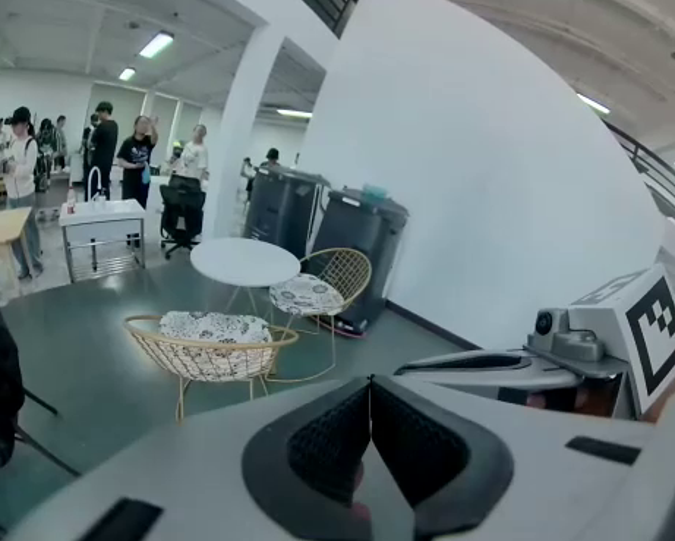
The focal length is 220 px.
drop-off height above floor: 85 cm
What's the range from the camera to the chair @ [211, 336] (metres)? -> approx. 0.8 metres
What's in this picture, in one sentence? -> A wide-angle view over a gripper shows an indoor space with a round table, wire-frame chairs with patterned cushions, large dark bins by a wall, and several people in the background.
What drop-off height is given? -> The drop-off height is 85 cm above the floor.
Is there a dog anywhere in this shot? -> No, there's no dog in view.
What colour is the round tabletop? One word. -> White
